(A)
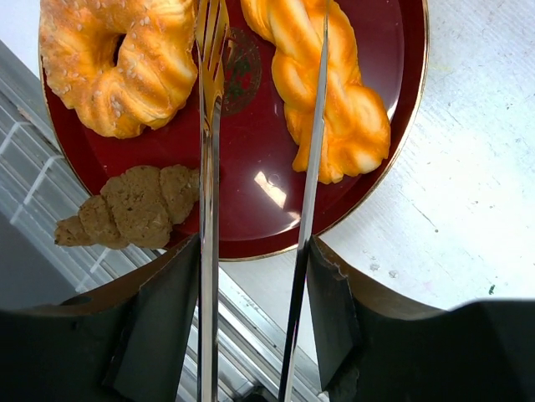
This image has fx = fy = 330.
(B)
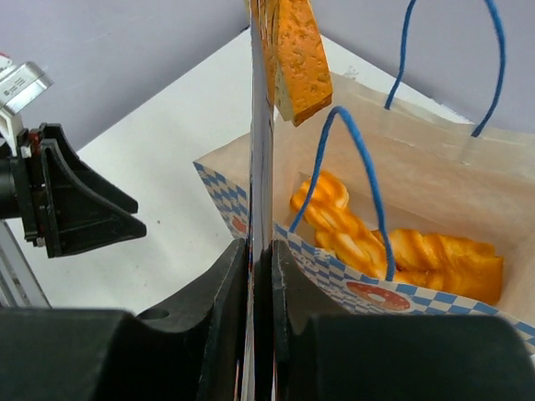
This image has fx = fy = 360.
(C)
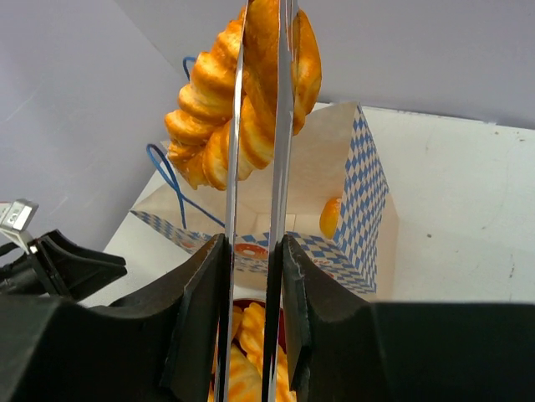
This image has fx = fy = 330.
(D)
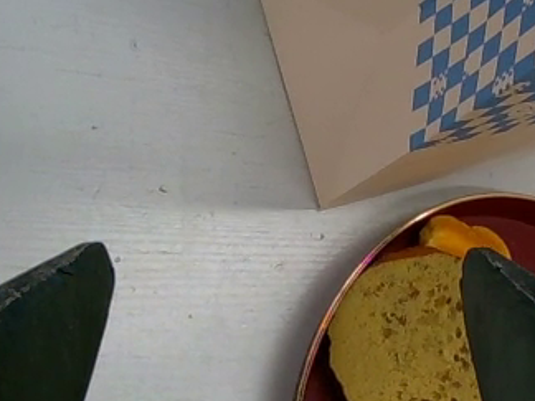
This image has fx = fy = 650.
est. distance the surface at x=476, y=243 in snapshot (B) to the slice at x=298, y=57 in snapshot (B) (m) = 0.34
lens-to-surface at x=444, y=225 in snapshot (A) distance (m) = 0.25
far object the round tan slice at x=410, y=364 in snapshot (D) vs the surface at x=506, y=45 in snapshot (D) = round tan slice at x=410, y=364 in snapshot (D)
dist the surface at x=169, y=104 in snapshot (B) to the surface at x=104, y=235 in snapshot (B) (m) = 0.45
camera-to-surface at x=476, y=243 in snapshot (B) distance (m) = 0.39
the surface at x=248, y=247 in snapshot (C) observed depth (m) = 0.33
